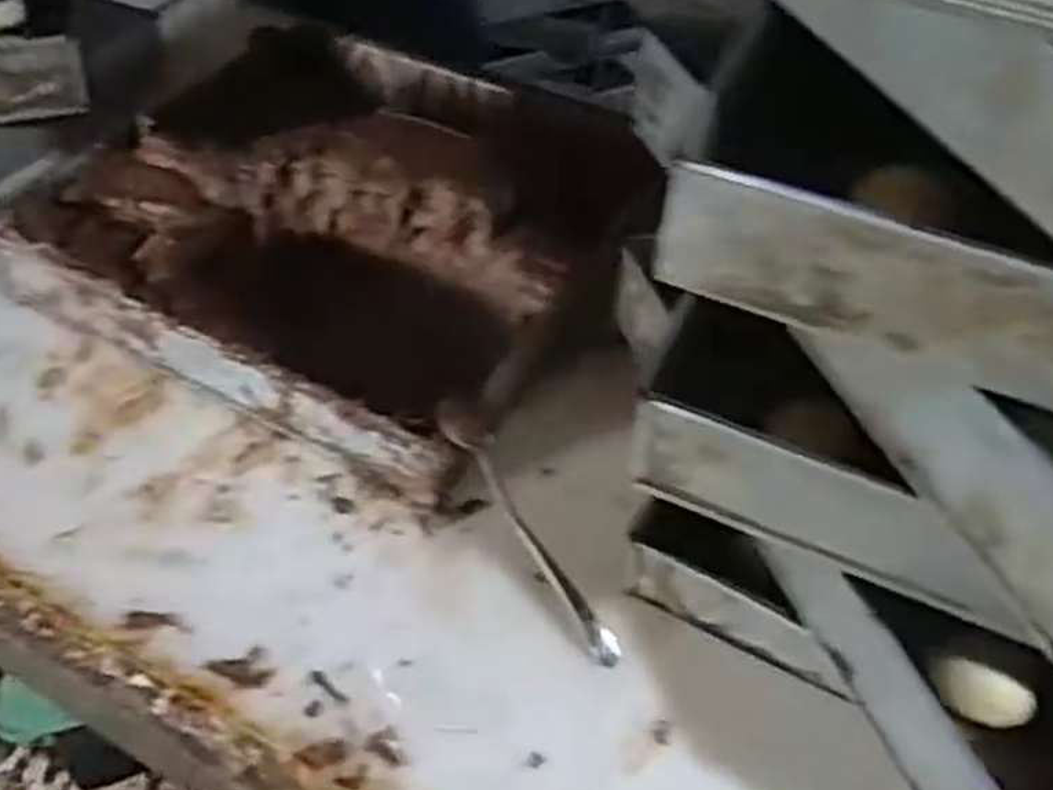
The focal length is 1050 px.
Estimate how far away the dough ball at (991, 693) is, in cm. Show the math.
Edges: (930, 670), (1036, 715)
Physical span ≈ 5.7 cm
Span in the image = sqrt((1036 - 930)^2 + (715 - 670)^2) = 115 px
Depth = focal length * physical span / span in the image = 1050 * 5.7 / 115 = 52.0 cm
